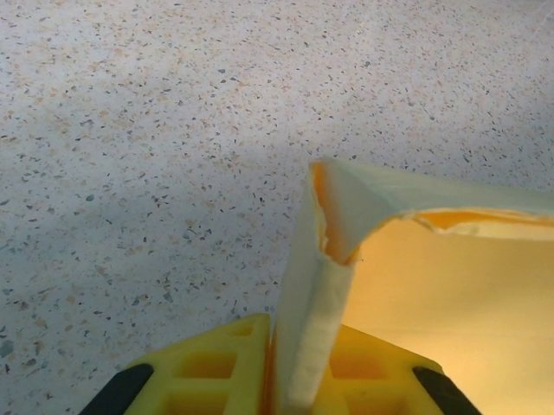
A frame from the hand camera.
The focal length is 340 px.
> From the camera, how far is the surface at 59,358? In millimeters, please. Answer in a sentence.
Relative to the camera, the surface at 59,358 sits at a depth of 116 mm.
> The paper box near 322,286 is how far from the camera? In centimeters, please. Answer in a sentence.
Measured from the camera, the paper box near 322,286 is 4.8 cm away.
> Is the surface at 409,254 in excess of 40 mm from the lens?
Yes.
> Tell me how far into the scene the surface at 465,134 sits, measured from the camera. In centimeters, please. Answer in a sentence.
Seen from the camera, the surface at 465,134 lies at a depth of 23.0 cm.
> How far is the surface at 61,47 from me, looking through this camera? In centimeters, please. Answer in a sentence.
From the viewpoint of this photo, the surface at 61,47 is 18.7 cm away.
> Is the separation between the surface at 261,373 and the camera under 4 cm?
No.
